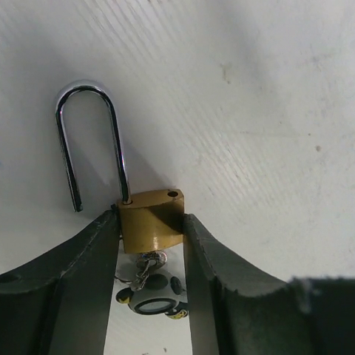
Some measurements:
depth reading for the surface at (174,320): 8 in
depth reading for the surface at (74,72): 4 in
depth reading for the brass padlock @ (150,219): 6 in
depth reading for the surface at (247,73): 5 in
